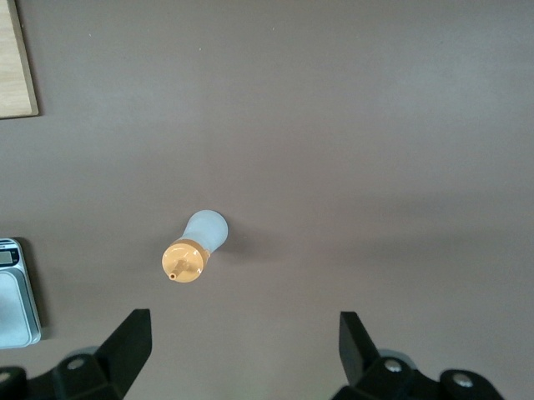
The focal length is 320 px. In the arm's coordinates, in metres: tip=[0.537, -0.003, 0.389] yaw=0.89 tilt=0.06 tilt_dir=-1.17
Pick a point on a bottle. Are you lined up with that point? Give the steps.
Bottle: at (184, 260)
Spot straight below the gripper: (266, 198)
Gap right in the picture ≈ -0.098 m
Gap up in the picture ≈ -0.051 m
Picture right, in the arm's axes = (cos(yaw), sin(yaw)) = (cos(0.89), sin(0.89)) = (0.629, 0.777)
Picture up, in the arm's axes = (-sin(yaw), cos(yaw)) = (-0.777, 0.629)
Move = gap right · picture right + gap up · picture up = -0.098 · (0.629, 0.777) + (-0.051) · (-0.777, 0.629) = (-0.022, -0.108) m
Goal = tip + move = (0.537, -0.003) + (-0.022, -0.108) = (0.515, -0.111) m
Length of the move = √((-0.022)² + (-0.108)²) = 0.110 m
Lined up (within 0.02 m)? 0.110 ≥ 0.02, so no
